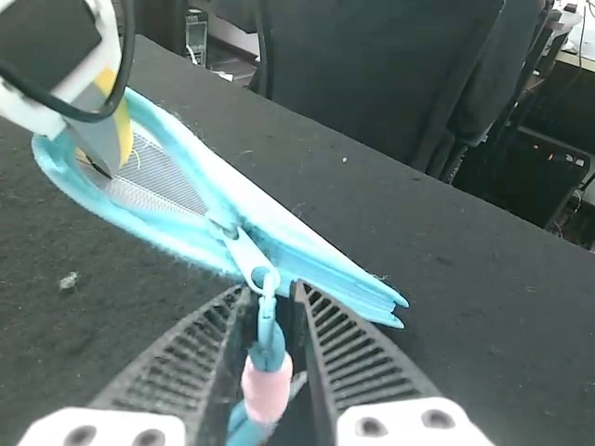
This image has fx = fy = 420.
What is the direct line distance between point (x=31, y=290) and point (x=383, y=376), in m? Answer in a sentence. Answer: Measured point to point, point (x=31, y=290) and point (x=383, y=376) are 0.258 m apart.
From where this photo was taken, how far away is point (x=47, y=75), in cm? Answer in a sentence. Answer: The estimated depth of point (x=47, y=75) from the camera is 12.5 cm.
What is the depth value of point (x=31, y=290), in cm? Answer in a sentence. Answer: The camera is separated from point (x=31, y=290) by 27.0 cm.
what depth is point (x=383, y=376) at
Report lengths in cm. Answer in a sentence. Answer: Relative to the camera, point (x=383, y=376) sits at a depth of 9.1 cm.
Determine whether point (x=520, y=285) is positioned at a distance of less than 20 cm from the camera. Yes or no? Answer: no
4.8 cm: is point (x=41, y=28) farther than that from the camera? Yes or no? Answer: yes
